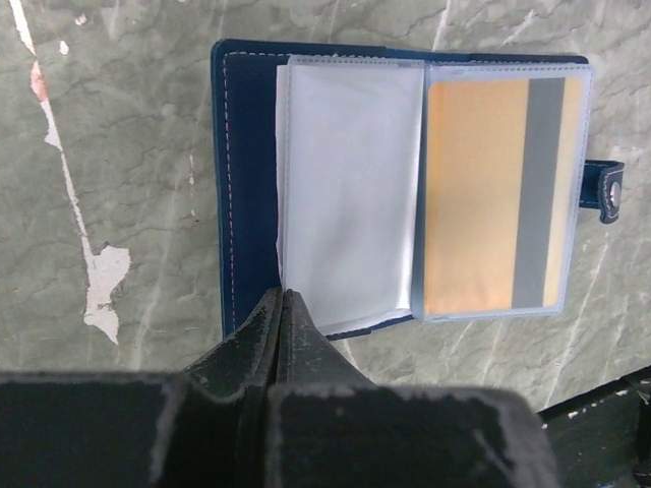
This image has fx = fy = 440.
Query: If I'm looking through this camera, how far away is the point at (124, 228) (inches)? Leave out the unit.
Result: 5.4
Query: Tell me whether the point at (188, 148) is closer to the camera than the point at (202, 373). Yes or no?
Result: No.
Query: Tell me how far it is between the point at (592, 368) and the point at (421, 102). I need it in inches. Leave out the unit.
Result: 7.4
Query: Identify the one closer to the camera: the point at (431, 271) or the point at (592, 368).
Result: point at (431, 271)
Query: What's the distance from my viewpoint to the point at (421, 102) (inches)? Leave out the unit.
Result: 6.0
Query: How much distance separates the camera from the point at (535, 129) (inches)? Leave out the unit.
Result: 6.2
